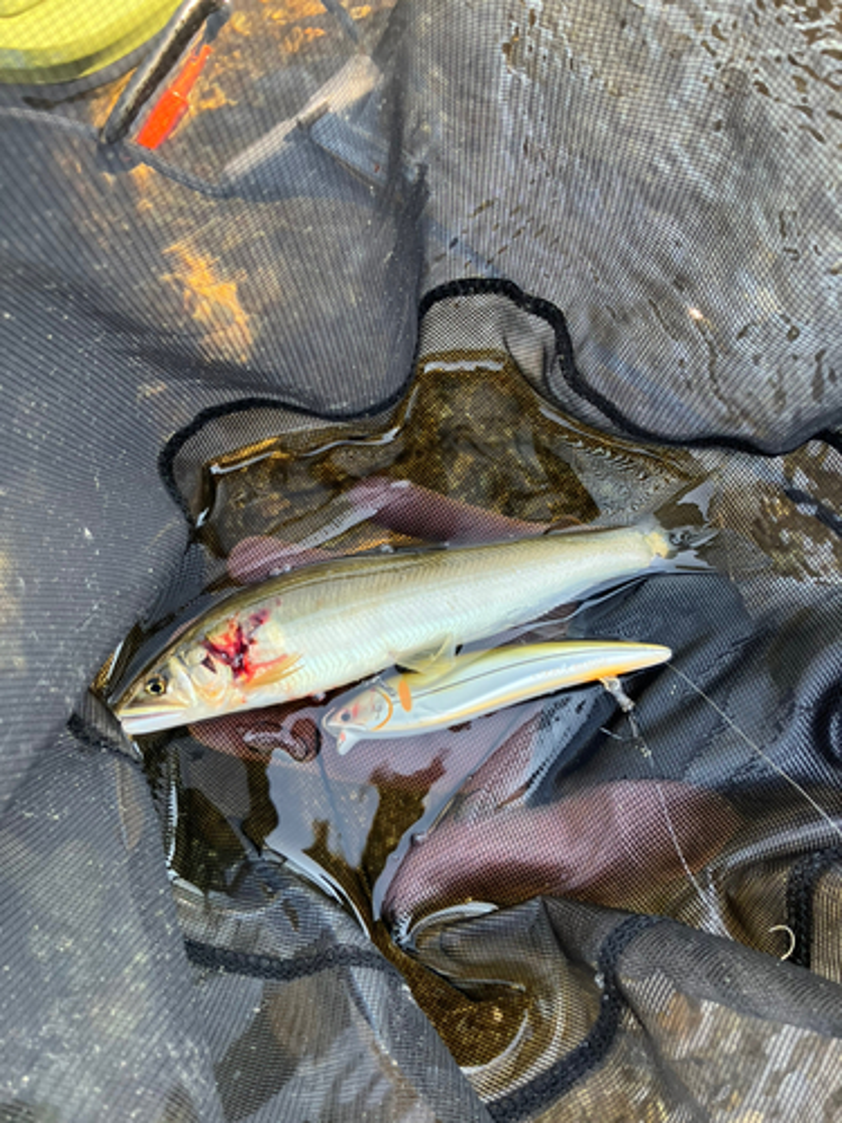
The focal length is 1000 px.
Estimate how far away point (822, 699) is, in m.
0.451
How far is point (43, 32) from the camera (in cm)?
34.0
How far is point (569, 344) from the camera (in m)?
0.471
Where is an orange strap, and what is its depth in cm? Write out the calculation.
Location: (174, 102)
Edge pixels: (144, 147), (209, 43)
Apparent size = sqrt((209 - 144)^2 + (147 - 43)^2) = 123 px
Actual size ≈ 4.3 cm
Depth = focal length * actual size / apparent size = 1000 * 4.3 / 123 = 35.0 cm
